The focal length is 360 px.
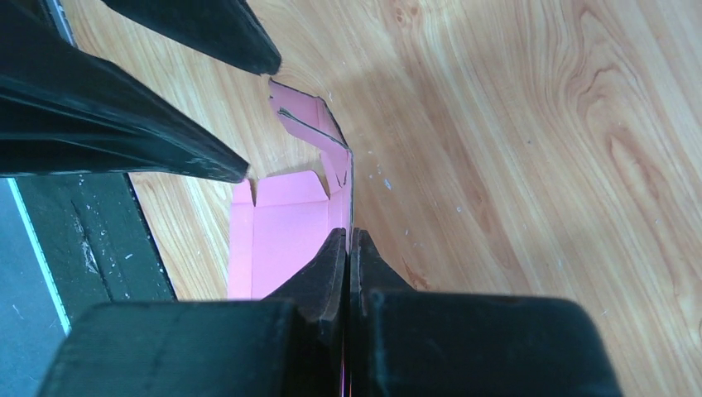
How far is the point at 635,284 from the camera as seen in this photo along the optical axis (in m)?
0.227

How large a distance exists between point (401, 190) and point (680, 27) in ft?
0.644

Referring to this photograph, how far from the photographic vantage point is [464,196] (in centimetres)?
25.0

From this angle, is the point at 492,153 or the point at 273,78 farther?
the point at 273,78

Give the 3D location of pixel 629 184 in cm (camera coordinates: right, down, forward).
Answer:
(18.1, -0.7, 22.5)

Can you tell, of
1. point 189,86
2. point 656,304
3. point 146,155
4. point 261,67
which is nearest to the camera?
point 146,155

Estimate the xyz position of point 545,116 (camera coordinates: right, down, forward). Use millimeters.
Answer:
(132, -54, 235)

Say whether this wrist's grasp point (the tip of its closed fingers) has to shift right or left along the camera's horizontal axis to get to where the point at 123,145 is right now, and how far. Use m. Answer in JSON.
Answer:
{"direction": "left", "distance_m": 0.061}

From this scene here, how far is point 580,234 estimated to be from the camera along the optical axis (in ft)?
0.766

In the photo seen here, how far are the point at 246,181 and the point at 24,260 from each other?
0.255 m

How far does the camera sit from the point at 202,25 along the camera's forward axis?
5.12 inches

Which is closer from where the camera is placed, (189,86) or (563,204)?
(563,204)

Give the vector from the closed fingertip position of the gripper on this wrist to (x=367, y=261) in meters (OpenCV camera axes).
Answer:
(0.012, 0.001, -0.046)

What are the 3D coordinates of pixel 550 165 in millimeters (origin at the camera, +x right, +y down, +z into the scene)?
(136, -21, 236)

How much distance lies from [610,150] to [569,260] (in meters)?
0.076

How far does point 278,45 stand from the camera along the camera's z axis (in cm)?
27.9

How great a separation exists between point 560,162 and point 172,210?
0.306 metres

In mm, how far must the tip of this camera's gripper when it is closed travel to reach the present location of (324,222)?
126

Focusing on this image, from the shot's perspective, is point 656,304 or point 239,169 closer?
point 239,169

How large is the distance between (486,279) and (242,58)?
0.688 ft

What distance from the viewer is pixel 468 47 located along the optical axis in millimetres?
245

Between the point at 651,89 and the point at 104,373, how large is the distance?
296 millimetres

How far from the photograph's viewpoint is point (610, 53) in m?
0.225

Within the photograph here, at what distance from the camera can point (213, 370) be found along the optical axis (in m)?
0.030

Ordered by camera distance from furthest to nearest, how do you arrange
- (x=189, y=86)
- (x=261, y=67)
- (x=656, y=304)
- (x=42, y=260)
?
(x=42, y=260)
(x=189, y=86)
(x=656, y=304)
(x=261, y=67)

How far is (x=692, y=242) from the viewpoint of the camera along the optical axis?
0.219 meters

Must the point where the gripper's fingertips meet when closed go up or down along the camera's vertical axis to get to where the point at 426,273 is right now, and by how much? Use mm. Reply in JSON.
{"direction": "down", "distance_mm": 38}
